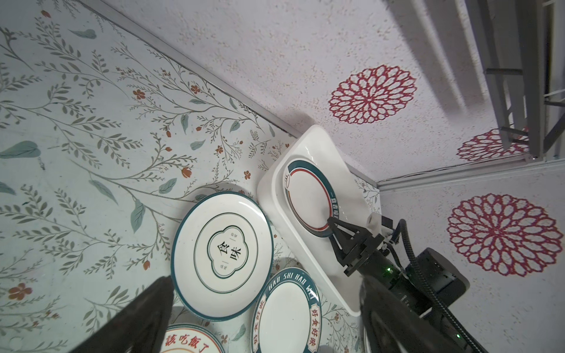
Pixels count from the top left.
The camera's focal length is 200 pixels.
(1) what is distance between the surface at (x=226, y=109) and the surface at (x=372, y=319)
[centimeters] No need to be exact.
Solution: approximately 38 centimeters
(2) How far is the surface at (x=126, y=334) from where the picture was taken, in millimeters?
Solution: approximately 56 millimeters
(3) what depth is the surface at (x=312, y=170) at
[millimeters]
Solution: approximately 485 millimeters
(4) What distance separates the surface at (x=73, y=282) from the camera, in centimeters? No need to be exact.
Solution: approximately 22 centimeters
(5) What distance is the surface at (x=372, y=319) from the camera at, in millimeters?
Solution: approximately 80 millimeters
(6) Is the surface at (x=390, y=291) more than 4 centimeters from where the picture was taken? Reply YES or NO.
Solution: YES
